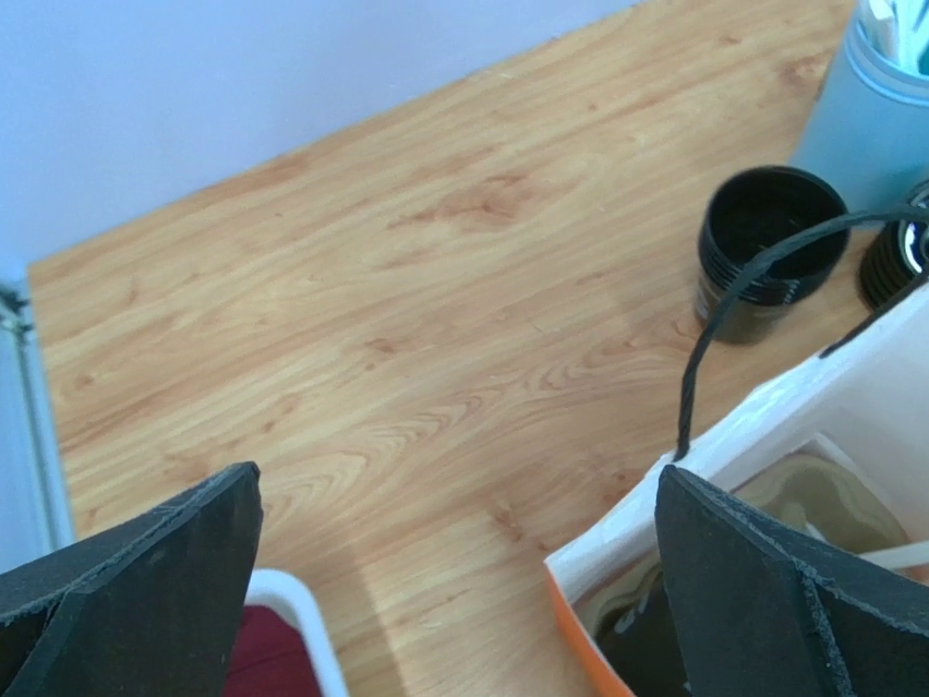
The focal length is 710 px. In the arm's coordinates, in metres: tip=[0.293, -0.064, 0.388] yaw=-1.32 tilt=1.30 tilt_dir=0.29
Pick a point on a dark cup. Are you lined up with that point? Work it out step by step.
Dark cup: at (772, 202)
Spot straight below the gripper: (542, 646)
Offset right in the image ≈ 0.174 m
Offset up in the image ≈ 0.282 m
Image right, in the arm's axes = (cos(yaw), sin(yaw)) = (cos(-1.32), sin(-1.32)) = (0.248, -0.969)
Image up, in the arm's axes = (-sin(yaw), cos(yaw)) = (0.969, 0.248)
Move = offset right · image right + offset up · image up = 0.174 · (0.248, -0.969) + 0.282 · (0.969, 0.248) = (0.316, -0.099) m
Goal = tip + move = (0.293, -0.064) + (0.316, -0.099) = (0.609, -0.163) m
Length of the move = √(0.316² + (-0.099)²) = 0.331 m
Lined up (within 0.02 m)? 0.331 ≥ 0.02, so no
